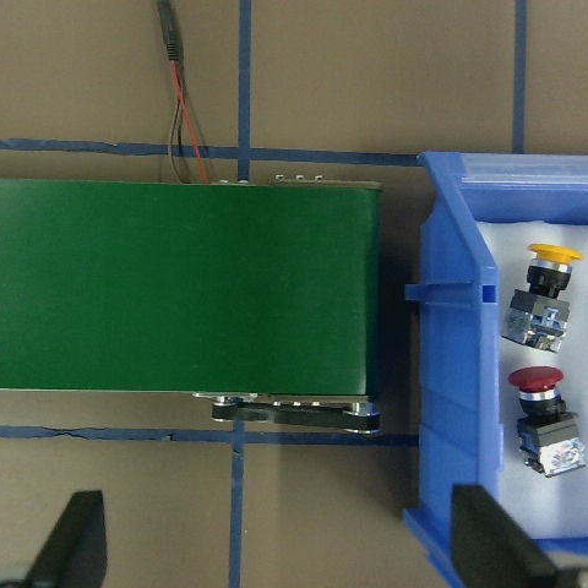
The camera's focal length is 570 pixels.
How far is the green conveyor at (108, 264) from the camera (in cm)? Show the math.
Actual size ≈ 14.7 cm
Edges: (107, 389), (109, 182)
Apparent size = √((109 - 107)² + (389 - 182)²) = 207 px
Distance from the camera = focal length × actual size / apparent size = 570 × 14.7 / 207 = 40.5 cm
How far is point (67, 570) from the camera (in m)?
0.11
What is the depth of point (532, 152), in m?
0.49
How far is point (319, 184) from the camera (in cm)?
40.8
